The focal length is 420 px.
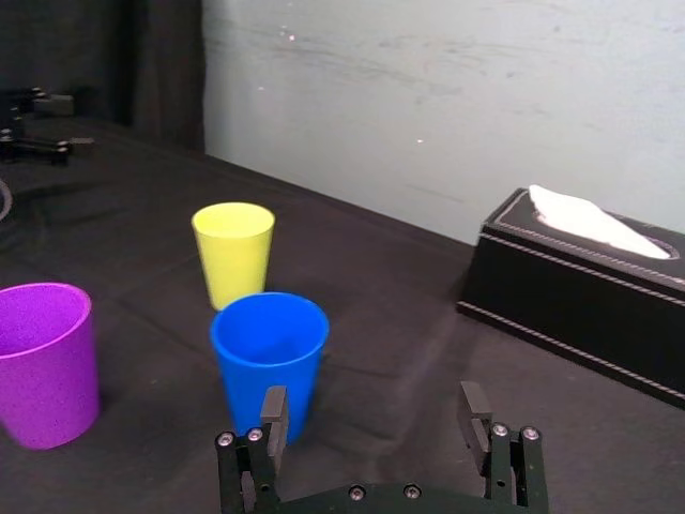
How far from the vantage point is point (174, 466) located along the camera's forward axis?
24.5 cm

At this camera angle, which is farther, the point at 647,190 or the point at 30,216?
the point at 647,190

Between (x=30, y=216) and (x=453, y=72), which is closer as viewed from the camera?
(x=30, y=216)

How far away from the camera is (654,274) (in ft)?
1.011

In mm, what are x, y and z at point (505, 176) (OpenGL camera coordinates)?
(273, 151, -723)

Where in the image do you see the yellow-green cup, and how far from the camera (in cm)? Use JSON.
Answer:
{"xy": [233, 252], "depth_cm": 32.7}

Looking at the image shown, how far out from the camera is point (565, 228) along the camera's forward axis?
1.193 ft

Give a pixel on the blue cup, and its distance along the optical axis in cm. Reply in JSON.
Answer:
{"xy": [270, 354], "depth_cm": 28.3}

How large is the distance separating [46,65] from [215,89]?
0.353m

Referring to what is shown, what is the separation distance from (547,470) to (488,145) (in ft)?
1.883

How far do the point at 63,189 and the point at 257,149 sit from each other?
20.93 inches

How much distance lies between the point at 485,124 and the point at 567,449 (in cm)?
56.5

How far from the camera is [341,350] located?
13.55 inches

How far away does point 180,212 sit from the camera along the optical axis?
527 millimetres

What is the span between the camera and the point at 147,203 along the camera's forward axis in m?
0.537

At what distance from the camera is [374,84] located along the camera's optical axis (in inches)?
31.33

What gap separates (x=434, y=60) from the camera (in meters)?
0.719

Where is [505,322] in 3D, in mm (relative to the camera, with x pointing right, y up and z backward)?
(144, -54, -382)

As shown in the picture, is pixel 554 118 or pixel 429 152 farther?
pixel 429 152
